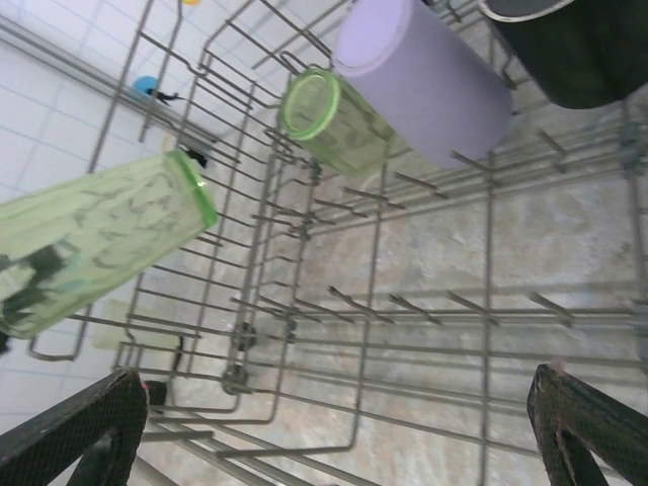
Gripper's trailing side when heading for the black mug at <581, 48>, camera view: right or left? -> Left
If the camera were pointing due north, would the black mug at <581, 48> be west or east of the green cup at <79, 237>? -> East
